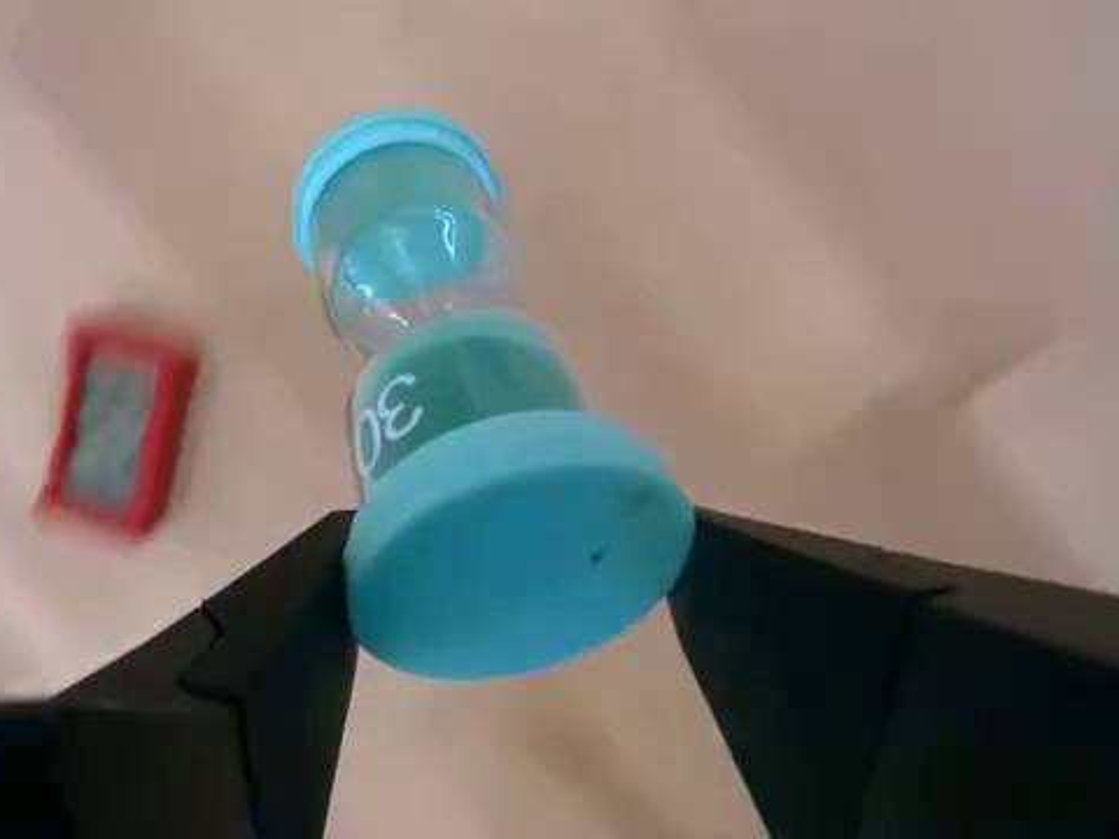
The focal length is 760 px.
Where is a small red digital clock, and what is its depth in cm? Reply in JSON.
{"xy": [134, 362], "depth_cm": 22.1}
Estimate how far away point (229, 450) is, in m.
0.232
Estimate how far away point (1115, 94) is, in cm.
17.8
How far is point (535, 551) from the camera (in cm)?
9.0
